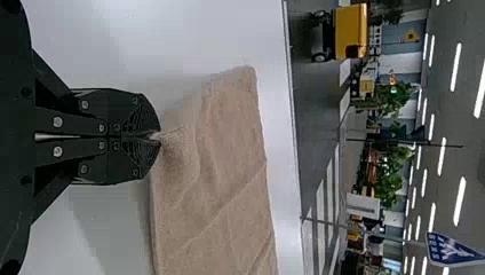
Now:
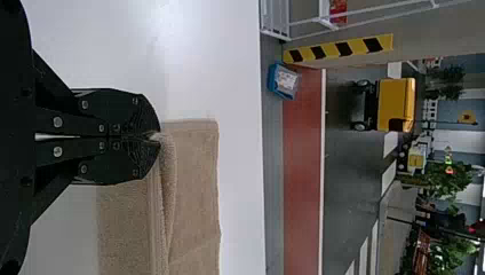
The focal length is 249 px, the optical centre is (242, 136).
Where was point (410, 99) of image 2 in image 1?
[363, 24]
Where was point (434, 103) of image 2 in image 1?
[378, 29]
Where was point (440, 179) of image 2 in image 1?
[386, 99]
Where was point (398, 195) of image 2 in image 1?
[353, 119]
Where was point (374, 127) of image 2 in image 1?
[333, 56]
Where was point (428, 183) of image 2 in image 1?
[377, 104]
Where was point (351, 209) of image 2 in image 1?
[318, 135]
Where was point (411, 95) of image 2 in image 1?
[364, 21]
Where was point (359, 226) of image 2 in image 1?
[325, 150]
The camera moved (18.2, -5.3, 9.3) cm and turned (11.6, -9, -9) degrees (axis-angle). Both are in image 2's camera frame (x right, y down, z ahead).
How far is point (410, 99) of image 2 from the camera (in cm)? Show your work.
Match in image 1: (363, 24)
Lens distortion: small
With the camera's turn undone = (363, 24) rotated by (-11.6, 9, 9) degrees = (419, 96)
Shift in x = 419 − 410 = 9 px, too small to triangulate
Estimated depth ≈ 325.6 cm
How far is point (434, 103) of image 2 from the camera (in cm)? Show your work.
Match in image 1: (378, 29)
Lens distortion: small
With the camera's turn undone = (378, 29) rotated by (-11.6, 9, 9) degrees = (436, 103)
Shift in x = 436 − 434 = 2 px, too small to triangulate
Estimated depth ≈ 1207.8 cm
